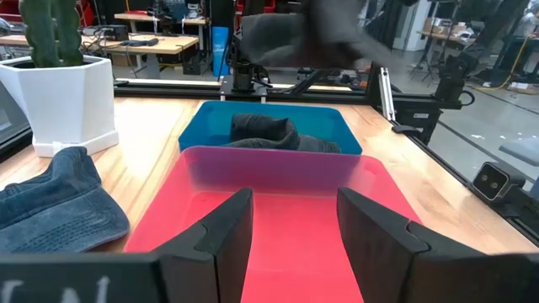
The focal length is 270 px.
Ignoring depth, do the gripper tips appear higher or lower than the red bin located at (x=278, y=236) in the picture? In the picture, the gripper tips appear higher than the red bin located at (x=278, y=236).
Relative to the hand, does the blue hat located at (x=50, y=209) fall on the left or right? Left for the blue hat located at (x=50, y=209).
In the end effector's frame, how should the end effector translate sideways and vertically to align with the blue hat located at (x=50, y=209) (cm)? It's 23.7 centimetres to the left and 9.3 centimetres down.
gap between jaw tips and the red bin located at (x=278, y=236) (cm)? It measures 21.9 centimetres.
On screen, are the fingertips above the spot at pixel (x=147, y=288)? Yes.
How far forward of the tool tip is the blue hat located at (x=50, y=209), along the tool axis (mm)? 142 millimetres ahead.
